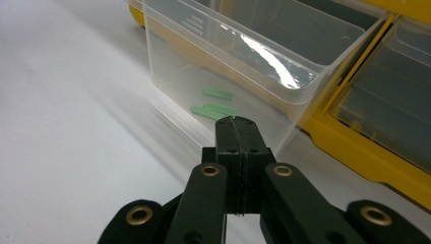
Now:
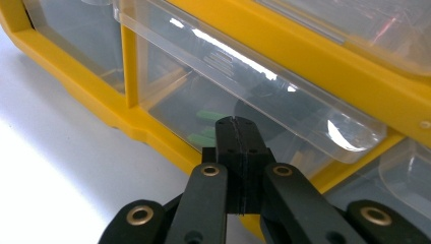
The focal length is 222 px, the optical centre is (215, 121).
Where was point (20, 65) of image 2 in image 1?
[137, 32]
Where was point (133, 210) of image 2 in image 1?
on the gripper
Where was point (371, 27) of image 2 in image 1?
out of view
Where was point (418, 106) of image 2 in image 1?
out of view
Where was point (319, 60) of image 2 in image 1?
out of view
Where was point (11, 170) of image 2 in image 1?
[145, 83]
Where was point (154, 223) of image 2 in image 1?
on the gripper
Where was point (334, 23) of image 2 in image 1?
out of view
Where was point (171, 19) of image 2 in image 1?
out of view
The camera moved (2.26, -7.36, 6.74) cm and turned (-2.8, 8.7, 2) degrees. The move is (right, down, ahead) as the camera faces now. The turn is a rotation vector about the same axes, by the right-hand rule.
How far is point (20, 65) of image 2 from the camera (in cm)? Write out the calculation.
In image 1: (137, 32)
Lens distortion: small
Corrected for the turn = (137, 32) rotated by (2.8, -8.7, -2) degrees = (91, 16)
Shift in x = 91 − 20 = 71 px
Pixels from centre = 91 − 215 = -124 px
Depth = (focal length × move right − pixels from centre × move ahead) / shift = (222 × 2.26 − (-124) × 6.74) / 71 = (501.72 − (-835.76)) / 71 = 1337.48 / 71 = 18.8 cm
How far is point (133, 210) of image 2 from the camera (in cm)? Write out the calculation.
In image 1: it moves with the camera, so can't triangulate
Estimated depth ≈ 5.6 cm
